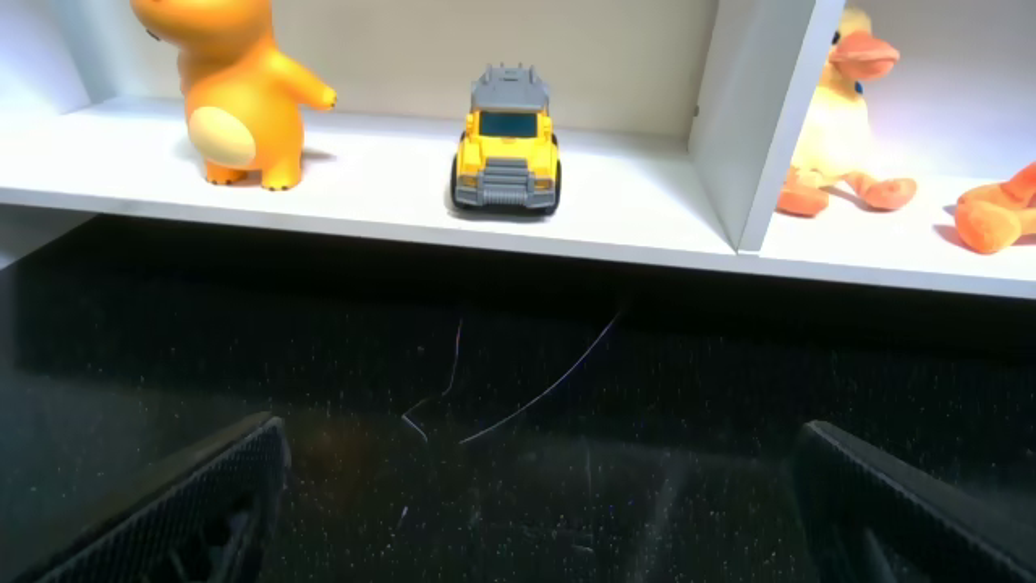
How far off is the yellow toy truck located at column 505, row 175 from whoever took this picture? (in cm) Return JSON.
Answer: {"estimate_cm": 28.7}
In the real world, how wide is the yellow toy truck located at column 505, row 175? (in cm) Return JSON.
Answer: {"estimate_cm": 5.3}
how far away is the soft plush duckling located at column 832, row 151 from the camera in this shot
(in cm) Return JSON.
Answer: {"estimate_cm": 33.2}
